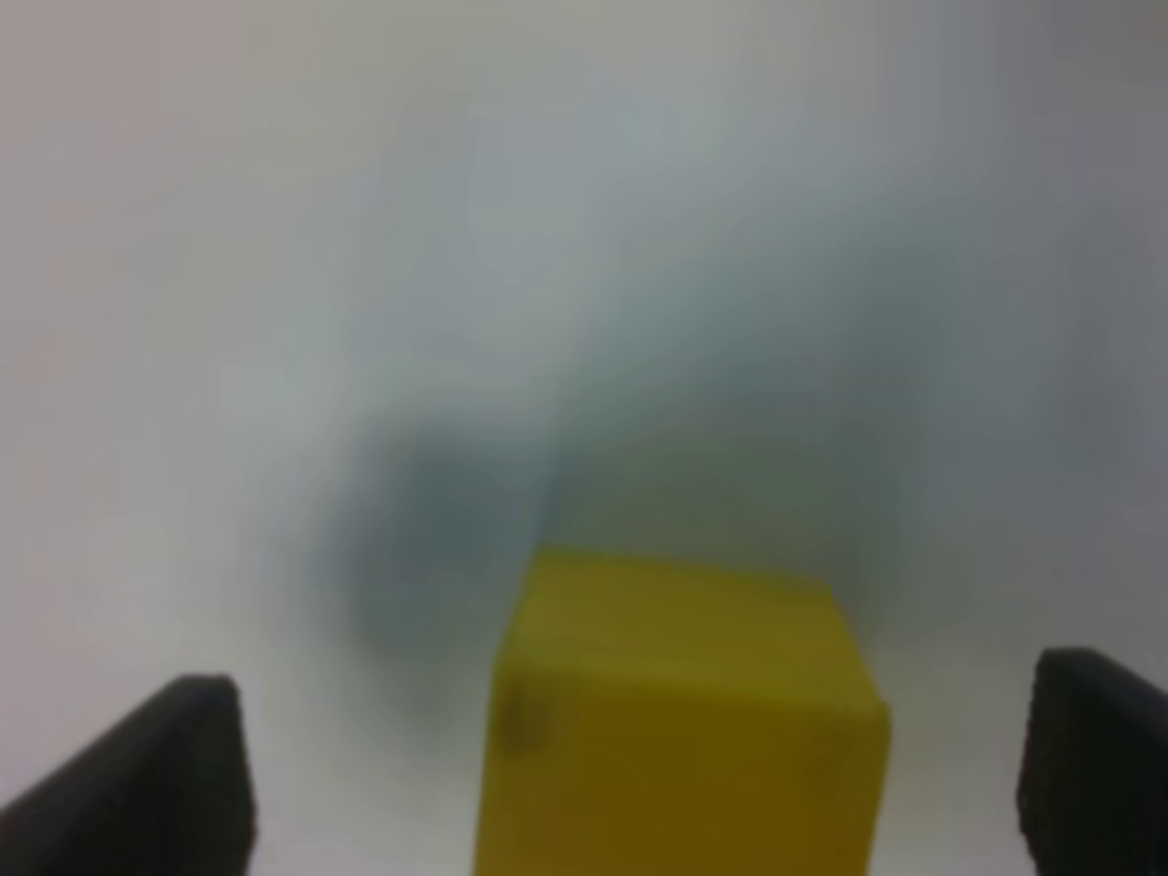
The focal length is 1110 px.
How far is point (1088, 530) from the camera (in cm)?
14.9
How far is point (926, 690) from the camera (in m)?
0.153
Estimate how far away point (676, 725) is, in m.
0.111
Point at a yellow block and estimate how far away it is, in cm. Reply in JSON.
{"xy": [690, 716], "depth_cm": 11.1}
